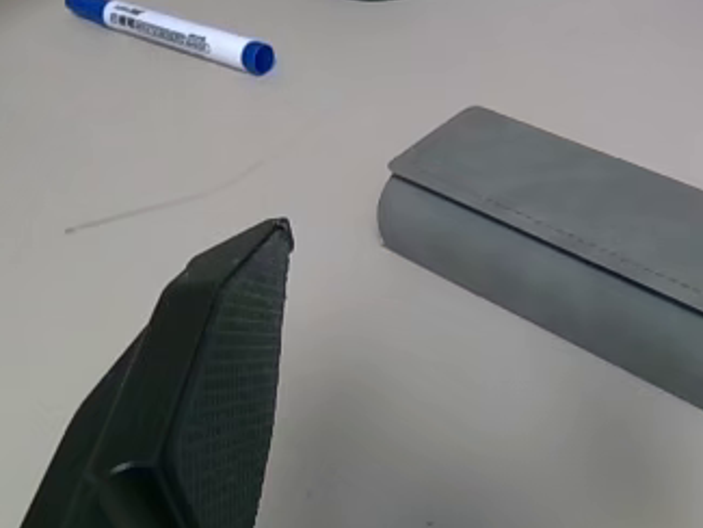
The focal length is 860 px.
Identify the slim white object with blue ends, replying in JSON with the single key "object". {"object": "marker"}
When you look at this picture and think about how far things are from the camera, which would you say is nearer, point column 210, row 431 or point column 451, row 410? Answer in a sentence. Point column 210, row 431 is nearer the lens.
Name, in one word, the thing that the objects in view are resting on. Table
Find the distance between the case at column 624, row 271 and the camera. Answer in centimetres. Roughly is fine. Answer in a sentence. It's about 22 cm away.
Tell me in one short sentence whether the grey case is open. No, the grey case is closed.
